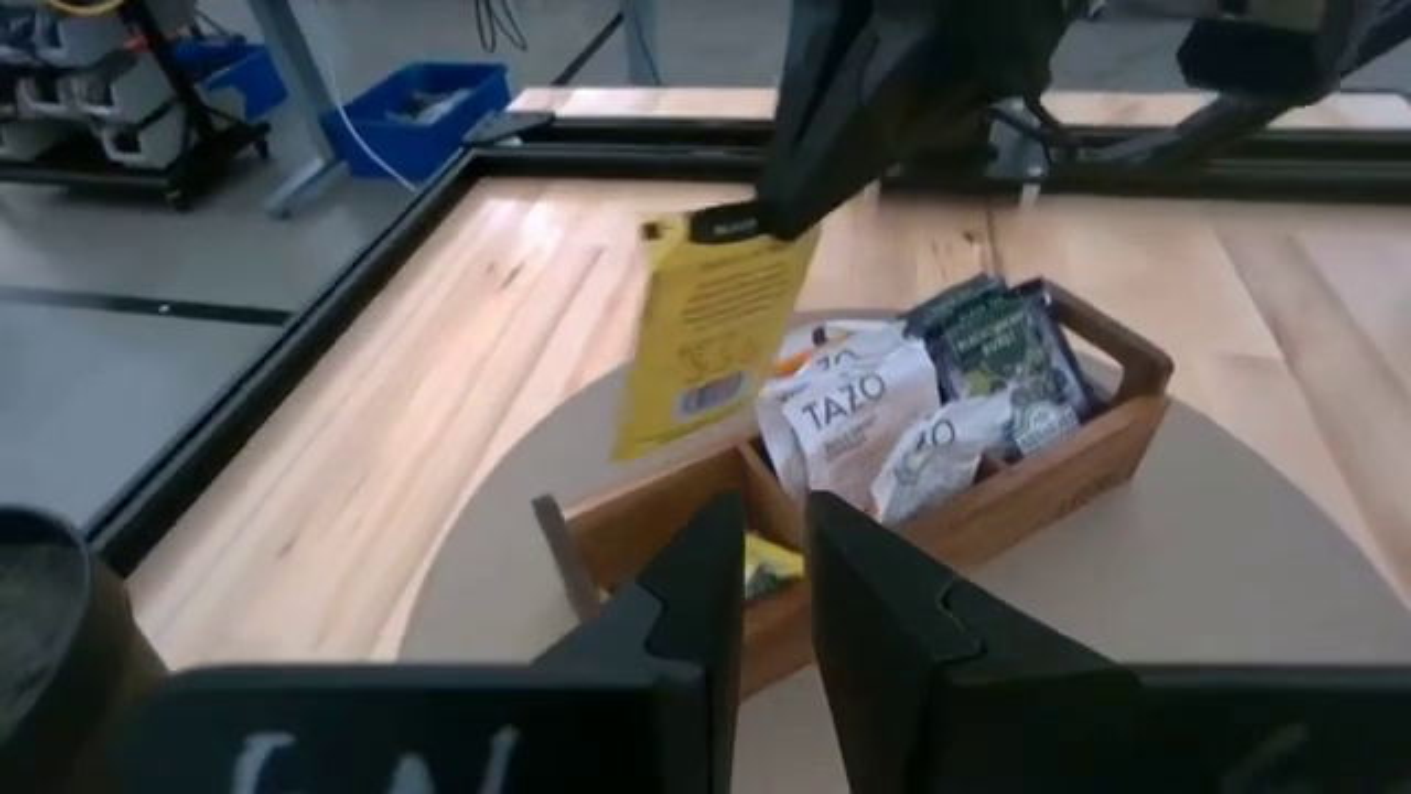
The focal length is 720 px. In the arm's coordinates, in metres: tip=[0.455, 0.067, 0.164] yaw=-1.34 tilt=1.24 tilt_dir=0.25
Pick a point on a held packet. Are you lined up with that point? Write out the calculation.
Held packet: pixel (706, 331)
Spot straight below the gripper: below the picture
Offset right in the picture ≈ -0.013 m
Offset up in the picture ≈ 0.086 m
Picture right, in the arm's axes = (cos(yaw), sin(yaw)) = (cos(-1.34), sin(-1.34)) = (0.229, -0.973)
Picture up, in the arm's axes = (-sin(yaw), cos(yaw)) = (0.973, 0.229)
Move = offset right * picture right + offset up * picture up = -0.013 * (0.229, -0.973) + 0.086 * (0.973, 0.229) = (0.081, 0.032) m
Target = tip + move = (0.455, 0.067) + (0.081, 0.032) = (0.536, 0.099) m
Distance to move = sqrt(0.081^2 + 0.032^2) = 0.087 m
Lined up (within 0.02 m)? 0.087 >= 0.02, so no
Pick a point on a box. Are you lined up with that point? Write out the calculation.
Box: pixel (962, 528)
Spot straight below the gripper: below the picture
Offset right in the picture ≈ 0.072 m
Offset up in the picture ≈ 0.097 m
Picture right, in the arm's axes = (cos(yaw), sin(yaw)) = (cos(-1.34), sin(-1.34)) = (0.229, -0.973)
Picture up, in the arm's axes = (-sin(yaw), cos(yaw)) = (0.973, 0.229)
Move = offset right * picture right + offset up * picture up = 0.072 * (0.229, -0.973) + 0.097 * (0.973, 0.229) = (0.111, -0.048) m
Target = tip + move = (0.455, 0.067) + (0.111, -0.048) = (0.566, 0.019) m
Distance to move = sqrt(0.111^2 + (-0.048)^2) = 0.121 m
Lined up (within 0.02 m)? 0.121 >= 0.02, so no
